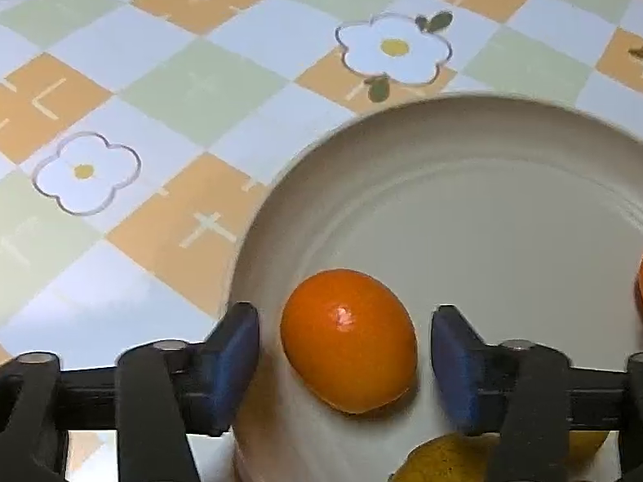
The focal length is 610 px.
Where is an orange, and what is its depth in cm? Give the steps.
Pixel: (344, 330)
Endpoints: (309, 278), (391, 402)
Span in the image = sqrt((391 - 309)**2 + (402 - 278)**2) = 149 px
Physical span ~ 3.9 cm
Depth = focal length * physical span / span in the image = 610 * 3.9 / 149 = 16.0 cm
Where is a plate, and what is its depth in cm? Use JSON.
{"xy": [521, 213], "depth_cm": 22.6}
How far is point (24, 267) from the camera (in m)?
0.198
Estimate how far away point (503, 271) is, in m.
0.211
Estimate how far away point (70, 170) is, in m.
0.229
